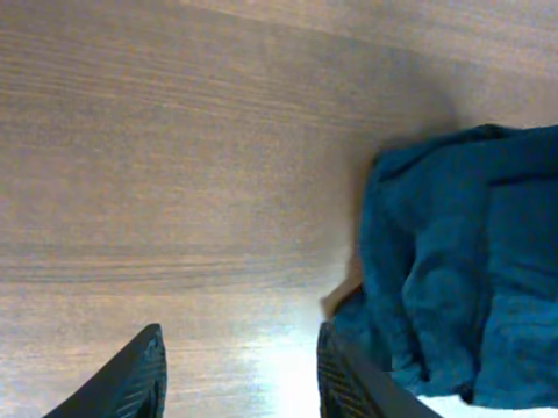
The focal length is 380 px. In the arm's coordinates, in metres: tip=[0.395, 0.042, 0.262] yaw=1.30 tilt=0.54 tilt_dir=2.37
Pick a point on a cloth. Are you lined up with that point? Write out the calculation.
Cloth: at (443, 184)
Going straight down, the gripper lands at: (163, 248)
Offset right in the image ≈ 0.281 m
Offset up in the image ≈ 0.068 m
Image right, in the arm's axes = (cos(yaw), sin(yaw)) = (cos(1.30), sin(1.30)) = (0.267, 0.964)
Image up, in the arm's axes = (-sin(yaw), cos(yaw)) = (-0.964, 0.267)
Move = offset right × image right + offset up × image up = 0.281 × (0.267, 0.964) + 0.068 × (-0.964, 0.267) = (0.009, 0.289) m
Target = tip + move = (0.395, 0.042) + (0.009, 0.289) = (0.404, 0.331) m
Length of the move = √(0.009² + 0.289²) = 0.289 m
Lined up (within 0.02 m)? 0.289 ≥ 0.02, so no
